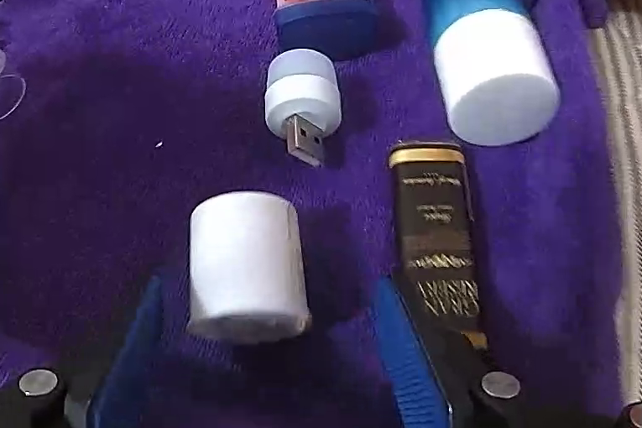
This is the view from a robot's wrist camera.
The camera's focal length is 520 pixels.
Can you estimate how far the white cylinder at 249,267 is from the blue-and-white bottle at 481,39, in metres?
0.092 m
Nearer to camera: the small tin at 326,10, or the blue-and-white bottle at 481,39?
The blue-and-white bottle
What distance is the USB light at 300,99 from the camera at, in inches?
5.9 in
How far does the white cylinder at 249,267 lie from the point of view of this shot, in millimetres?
118 mm
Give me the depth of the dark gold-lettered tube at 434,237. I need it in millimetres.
134 mm
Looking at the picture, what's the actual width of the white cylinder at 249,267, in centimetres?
2.8 cm
